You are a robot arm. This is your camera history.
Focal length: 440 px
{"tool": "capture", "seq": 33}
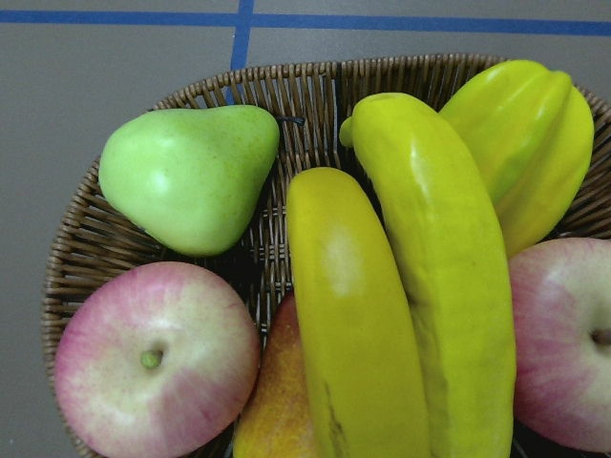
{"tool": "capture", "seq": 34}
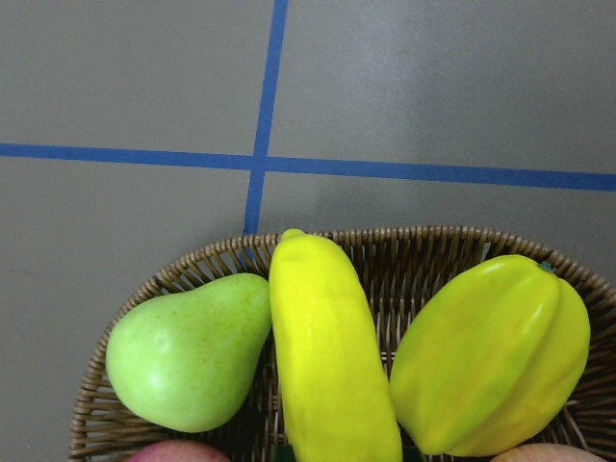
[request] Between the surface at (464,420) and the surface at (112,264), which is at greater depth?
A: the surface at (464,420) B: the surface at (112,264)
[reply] B
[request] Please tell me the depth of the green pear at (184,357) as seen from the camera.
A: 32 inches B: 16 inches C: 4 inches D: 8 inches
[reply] D
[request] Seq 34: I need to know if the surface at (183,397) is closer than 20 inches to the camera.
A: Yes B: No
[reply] A
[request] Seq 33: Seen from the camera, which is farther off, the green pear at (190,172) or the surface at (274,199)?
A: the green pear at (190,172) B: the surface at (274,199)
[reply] B
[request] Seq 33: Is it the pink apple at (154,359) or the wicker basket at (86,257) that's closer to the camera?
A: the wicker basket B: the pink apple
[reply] B
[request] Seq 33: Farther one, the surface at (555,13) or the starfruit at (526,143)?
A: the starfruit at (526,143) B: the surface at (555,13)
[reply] B
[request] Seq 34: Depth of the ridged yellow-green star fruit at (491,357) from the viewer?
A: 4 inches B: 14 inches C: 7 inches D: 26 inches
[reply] C
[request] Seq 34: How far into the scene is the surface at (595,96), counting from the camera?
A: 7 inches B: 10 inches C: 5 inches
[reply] B
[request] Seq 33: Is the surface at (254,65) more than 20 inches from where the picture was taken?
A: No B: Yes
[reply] A
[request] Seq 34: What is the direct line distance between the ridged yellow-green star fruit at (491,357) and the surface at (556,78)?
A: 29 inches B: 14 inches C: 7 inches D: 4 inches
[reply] C
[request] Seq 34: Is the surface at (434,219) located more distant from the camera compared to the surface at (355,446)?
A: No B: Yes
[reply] B
